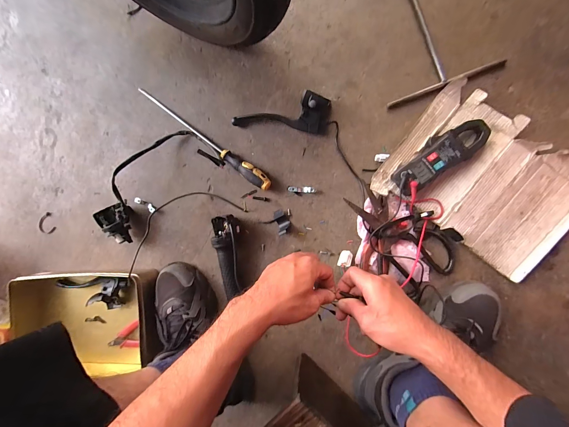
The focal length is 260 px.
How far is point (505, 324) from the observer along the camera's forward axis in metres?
0.459

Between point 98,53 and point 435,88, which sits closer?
point 435,88

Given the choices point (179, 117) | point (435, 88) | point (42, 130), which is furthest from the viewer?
point (42, 130)

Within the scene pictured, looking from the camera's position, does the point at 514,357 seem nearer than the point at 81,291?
Yes

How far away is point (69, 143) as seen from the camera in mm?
594

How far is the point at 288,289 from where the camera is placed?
0.307 meters

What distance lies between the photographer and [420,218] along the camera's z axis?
45.1 centimetres

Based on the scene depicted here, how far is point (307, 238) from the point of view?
50.4cm

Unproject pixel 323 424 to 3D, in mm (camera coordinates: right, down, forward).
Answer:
(60, 325, 407)

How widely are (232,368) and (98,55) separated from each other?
0.681 m

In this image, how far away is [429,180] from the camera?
0.437 meters

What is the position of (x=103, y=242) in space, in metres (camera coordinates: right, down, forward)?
(-0.401, 0.063, 0.585)

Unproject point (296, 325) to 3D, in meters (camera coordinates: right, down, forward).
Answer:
(0.023, 0.218, 0.513)

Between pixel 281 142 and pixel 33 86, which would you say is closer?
pixel 281 142

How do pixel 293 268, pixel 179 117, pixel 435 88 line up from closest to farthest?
pixel 293 268
pixel 435 88
pixel 179 117

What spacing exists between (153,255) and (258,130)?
34.0 centimetres

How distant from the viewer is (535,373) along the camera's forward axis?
45.6cm

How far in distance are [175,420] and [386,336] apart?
0.228 metres

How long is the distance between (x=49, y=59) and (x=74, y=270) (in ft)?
1.563

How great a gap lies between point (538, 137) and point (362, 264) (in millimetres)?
359

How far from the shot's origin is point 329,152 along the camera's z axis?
493mm

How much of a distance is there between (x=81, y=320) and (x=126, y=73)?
54.9 cm

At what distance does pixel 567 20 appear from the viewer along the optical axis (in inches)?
17.17
